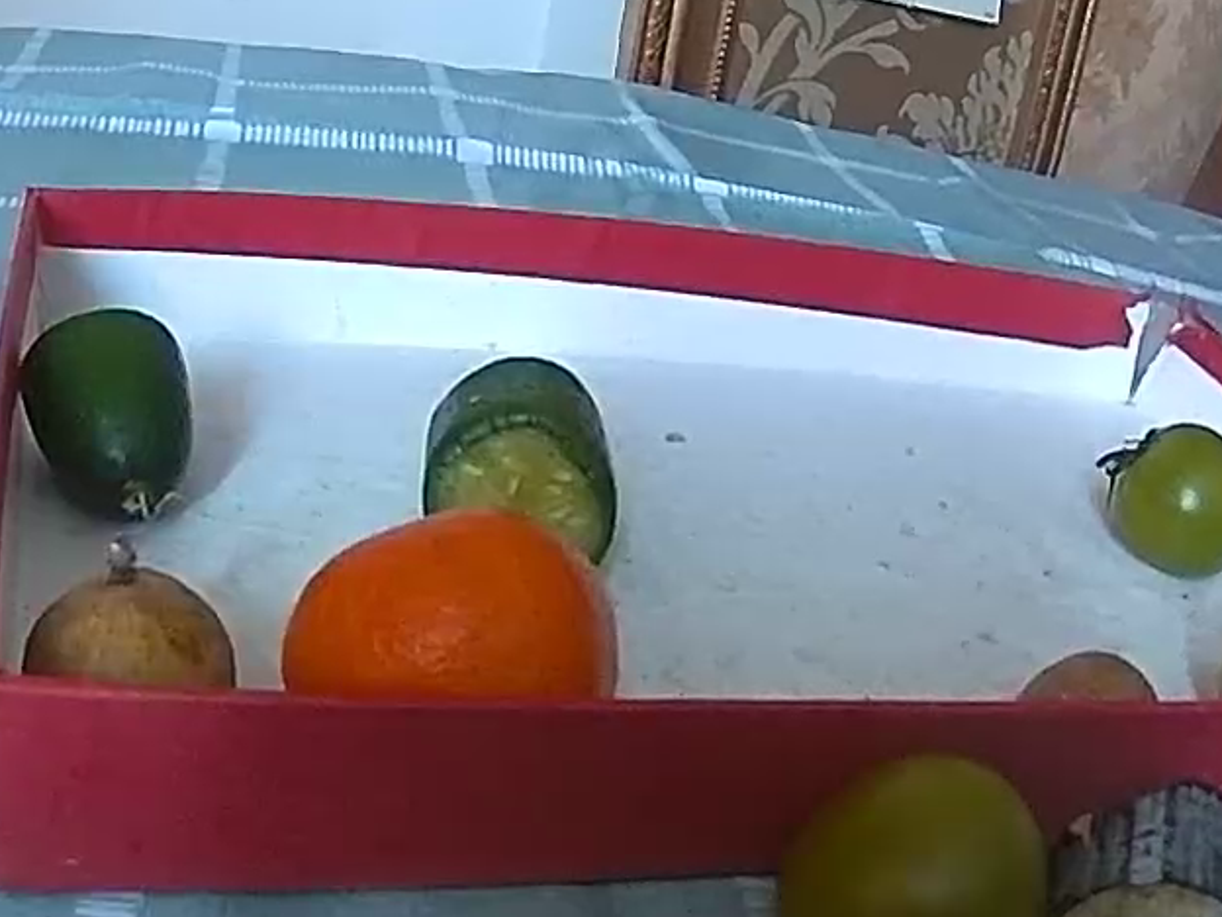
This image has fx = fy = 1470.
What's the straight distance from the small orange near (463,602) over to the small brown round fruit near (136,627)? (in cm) 4.3 cm
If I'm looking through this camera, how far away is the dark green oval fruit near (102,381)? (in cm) 24.6 cm
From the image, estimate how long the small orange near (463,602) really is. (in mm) 40 mm
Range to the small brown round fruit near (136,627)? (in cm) 18.6 cm
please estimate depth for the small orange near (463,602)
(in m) 0.179 m
